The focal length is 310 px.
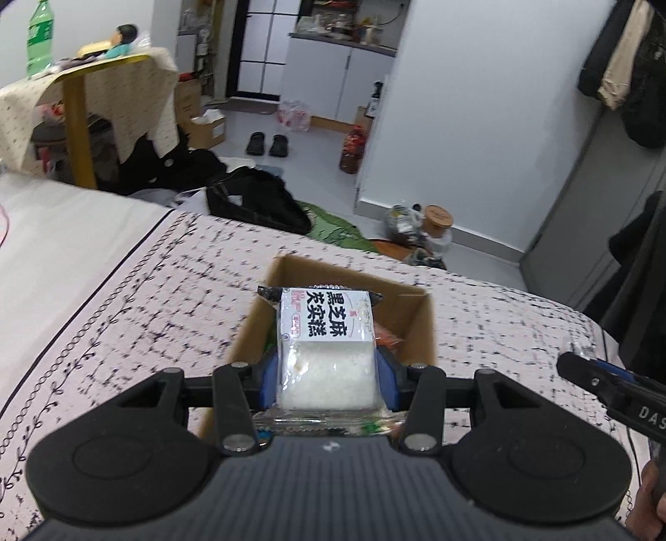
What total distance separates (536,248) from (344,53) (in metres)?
1.89

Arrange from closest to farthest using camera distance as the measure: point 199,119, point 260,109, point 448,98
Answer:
point 448,98, point 199,119, point 260,109

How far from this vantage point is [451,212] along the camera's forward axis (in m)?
1.37

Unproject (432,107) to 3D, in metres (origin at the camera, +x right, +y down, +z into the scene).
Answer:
(0.412, -0.691, 1.070)

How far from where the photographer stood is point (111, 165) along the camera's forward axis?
109.6 cm

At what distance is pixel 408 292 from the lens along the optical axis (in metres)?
0.30

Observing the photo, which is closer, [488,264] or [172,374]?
[172,374]

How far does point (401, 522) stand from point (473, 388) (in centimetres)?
6.5

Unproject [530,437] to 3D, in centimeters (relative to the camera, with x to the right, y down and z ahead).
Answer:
(4.5, 3.6, 5.3)

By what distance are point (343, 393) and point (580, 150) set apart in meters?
1.57

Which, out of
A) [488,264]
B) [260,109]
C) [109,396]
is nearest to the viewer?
[109,396]

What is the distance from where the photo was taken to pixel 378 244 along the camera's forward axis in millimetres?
1286

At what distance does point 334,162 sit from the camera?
182.2cm

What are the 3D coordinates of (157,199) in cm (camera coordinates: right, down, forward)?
(-69.7, -31.8, 108.2)

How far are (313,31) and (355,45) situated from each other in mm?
364

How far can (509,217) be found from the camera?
131.1 centimetres

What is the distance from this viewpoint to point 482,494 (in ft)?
0.13

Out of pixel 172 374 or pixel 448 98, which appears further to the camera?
pixel 448 98

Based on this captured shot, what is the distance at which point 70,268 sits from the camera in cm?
33.5

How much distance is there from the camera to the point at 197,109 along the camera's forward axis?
1.62m

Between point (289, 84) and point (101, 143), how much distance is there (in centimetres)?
156.2

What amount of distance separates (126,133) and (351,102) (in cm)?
178.3

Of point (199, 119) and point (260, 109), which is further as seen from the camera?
point (260, 109)
